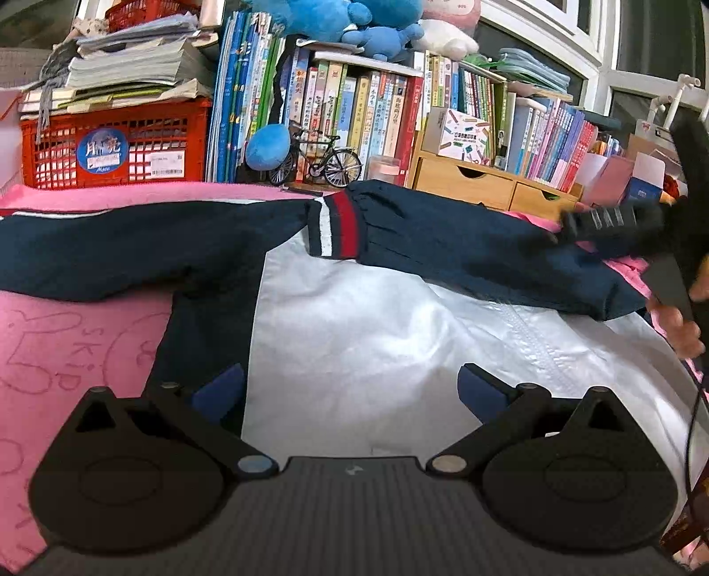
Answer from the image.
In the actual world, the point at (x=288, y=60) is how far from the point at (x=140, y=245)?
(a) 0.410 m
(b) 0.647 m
(a)
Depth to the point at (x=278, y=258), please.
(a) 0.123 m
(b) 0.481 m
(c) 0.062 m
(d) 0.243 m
(d)
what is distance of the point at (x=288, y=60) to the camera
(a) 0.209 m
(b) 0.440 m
(b)
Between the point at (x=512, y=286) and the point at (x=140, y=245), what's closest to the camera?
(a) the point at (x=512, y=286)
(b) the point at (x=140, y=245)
(b)
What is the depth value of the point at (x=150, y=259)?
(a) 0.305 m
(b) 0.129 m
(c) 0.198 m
(c)
